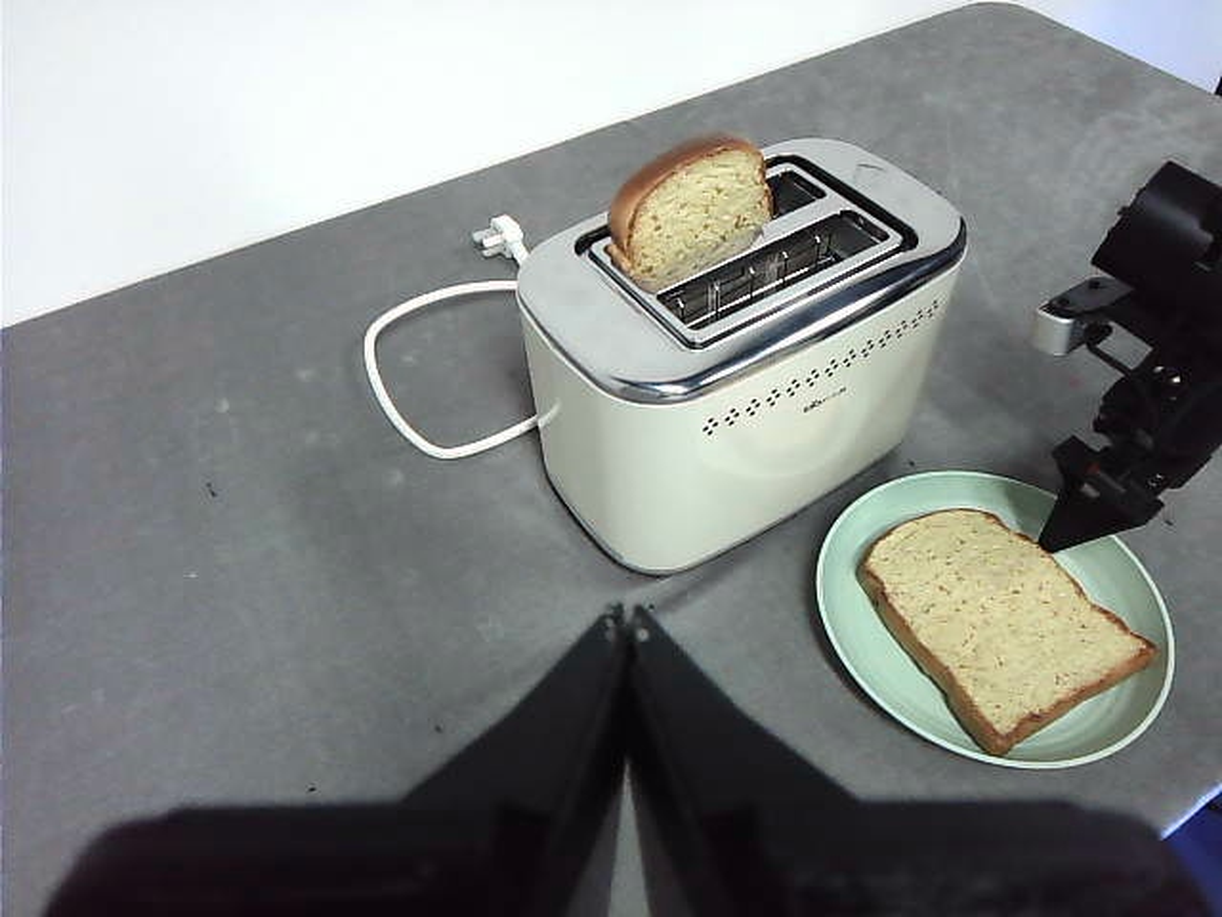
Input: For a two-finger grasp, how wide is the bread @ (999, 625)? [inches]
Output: 5.3 inches
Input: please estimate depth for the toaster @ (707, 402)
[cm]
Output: 43.0 centimeters
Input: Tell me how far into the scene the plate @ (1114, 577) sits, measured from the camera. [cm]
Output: 53.5 centimeters
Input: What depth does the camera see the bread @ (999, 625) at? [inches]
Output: 19.7 inches
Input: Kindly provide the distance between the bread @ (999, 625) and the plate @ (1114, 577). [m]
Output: 0.095 meters
